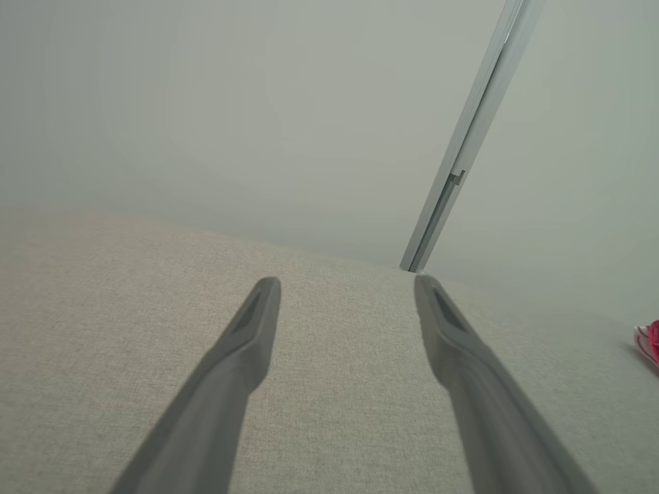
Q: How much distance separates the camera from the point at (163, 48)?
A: Roughly 589 mm
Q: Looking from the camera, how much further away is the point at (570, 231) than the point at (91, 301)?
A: Roughly 526 mm
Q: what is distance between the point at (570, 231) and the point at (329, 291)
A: Roughly 746 mm
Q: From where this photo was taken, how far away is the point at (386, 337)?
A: Roughly 313 mm
